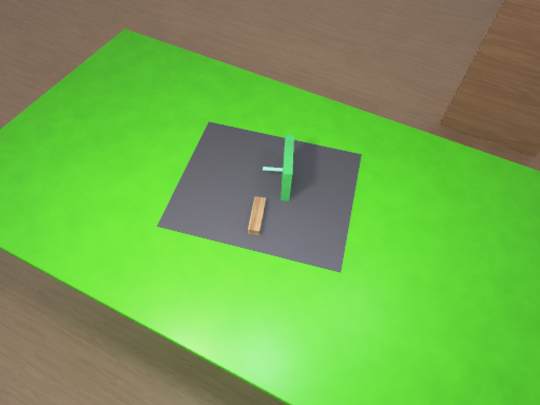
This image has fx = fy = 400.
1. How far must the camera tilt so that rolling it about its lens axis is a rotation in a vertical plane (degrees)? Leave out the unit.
56
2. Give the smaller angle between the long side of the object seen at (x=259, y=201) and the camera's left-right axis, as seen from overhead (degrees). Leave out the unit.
81
